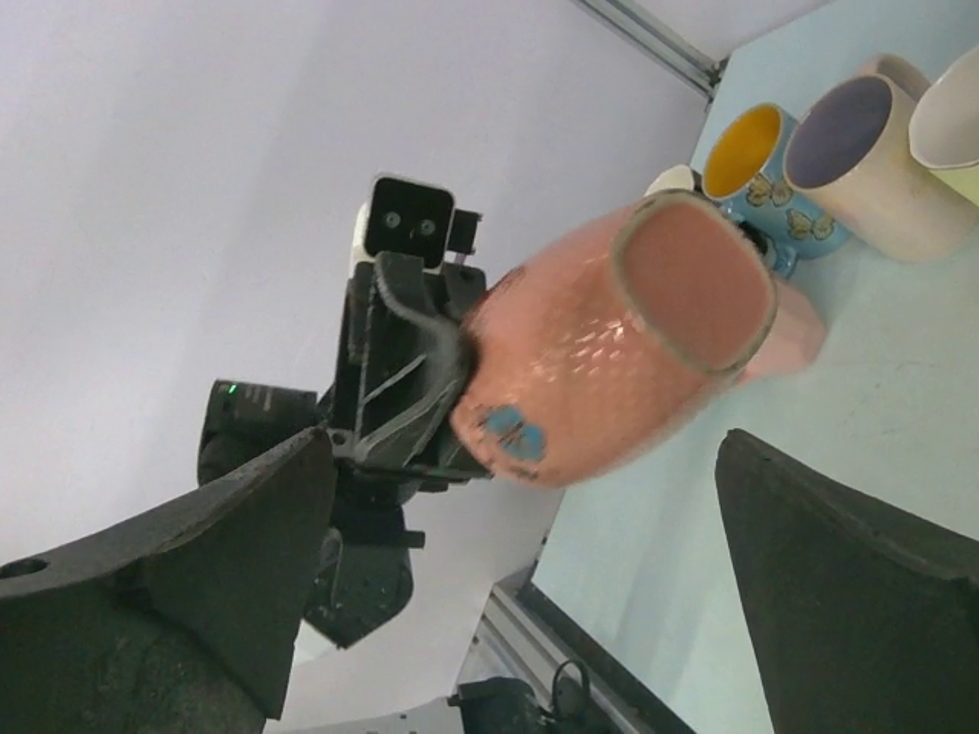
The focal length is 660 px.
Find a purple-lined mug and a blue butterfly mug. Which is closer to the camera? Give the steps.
Purple-lined mug: pixel (880, 153), depth ≈ 40.4 cm
Blue butterfly mug: pixel (756, 175), depth ≈ 49.9 cm
Compare the depths: 40.4 < 49.9
Closer: purple-lined mug
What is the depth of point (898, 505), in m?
0.431
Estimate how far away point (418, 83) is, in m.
0.745
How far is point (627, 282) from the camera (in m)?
0.170
